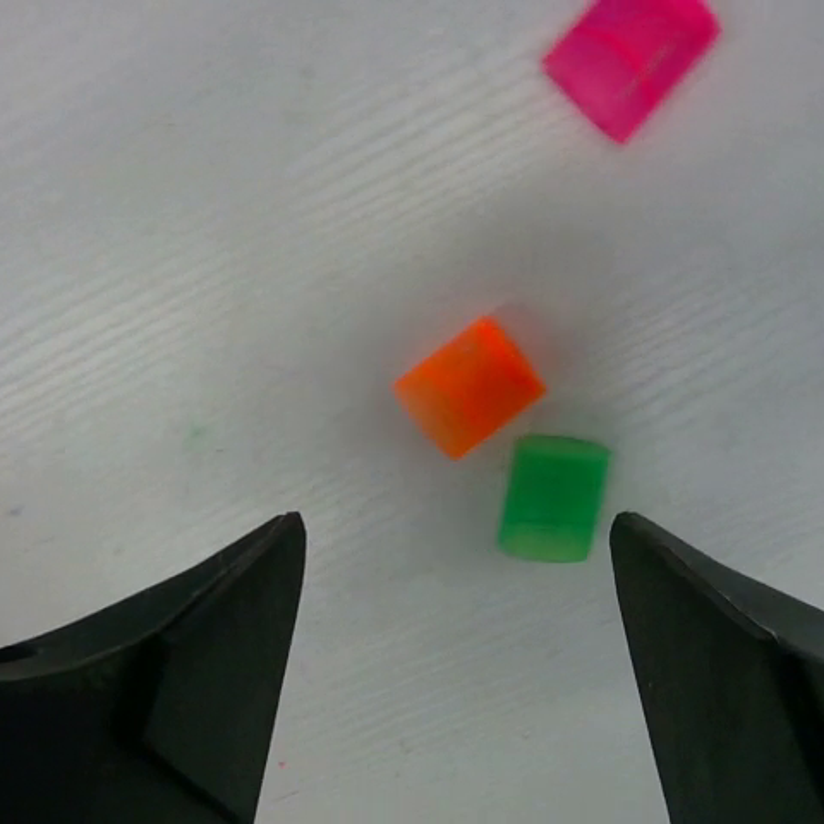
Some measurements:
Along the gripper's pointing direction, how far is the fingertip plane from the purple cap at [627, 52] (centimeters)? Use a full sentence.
The fingertips would draw level with the purple cap at [627, 52] after a forward move of 7.4 centimeters.

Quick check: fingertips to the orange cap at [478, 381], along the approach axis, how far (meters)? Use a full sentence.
The gripper's remaining advance to be level with the orange cap at [478, 381] is 0.033 meters.

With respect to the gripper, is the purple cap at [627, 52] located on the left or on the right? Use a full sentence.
Relative to the end effector, the purple cap at [627, 52] falls on the right.

